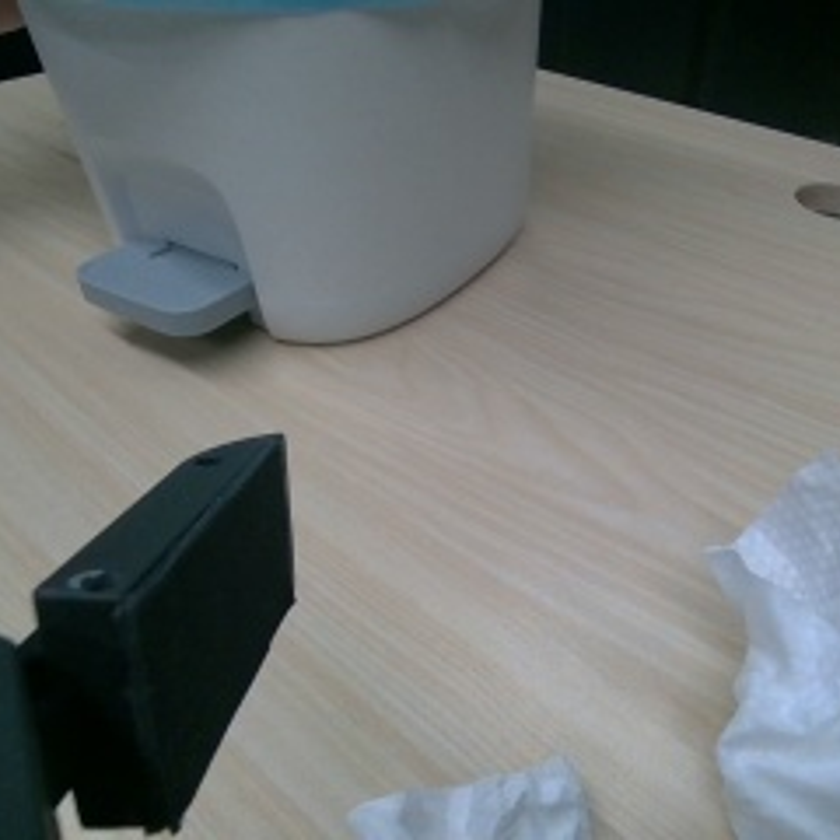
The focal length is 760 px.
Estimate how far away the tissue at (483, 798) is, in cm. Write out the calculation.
True size ~ 4.3 cm
Edge pixels: (376, 798), (582, 798)
Apparent size = 582 - 376 = 206 px
Depth = focal length * true size / apparent size = 760 * 4.3 / 206 = 15.9 cm
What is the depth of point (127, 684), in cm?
6.3
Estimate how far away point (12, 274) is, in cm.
35.1
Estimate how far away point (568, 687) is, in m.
0.197
